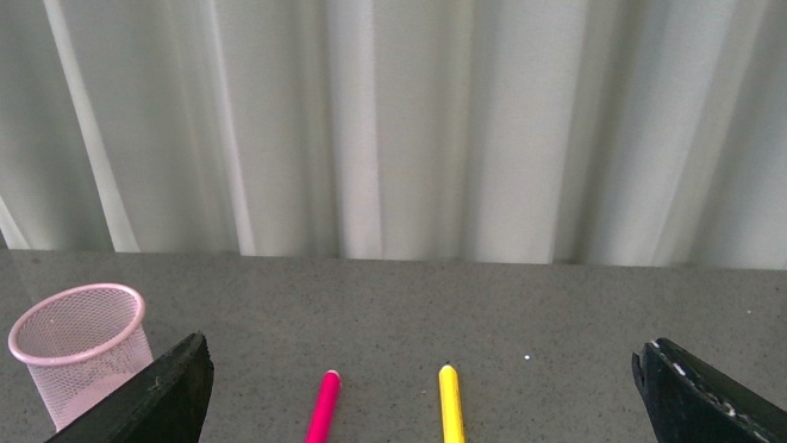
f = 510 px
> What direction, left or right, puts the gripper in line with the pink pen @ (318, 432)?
My answer: left.
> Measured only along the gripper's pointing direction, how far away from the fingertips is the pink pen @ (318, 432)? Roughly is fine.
Something like 7 in.
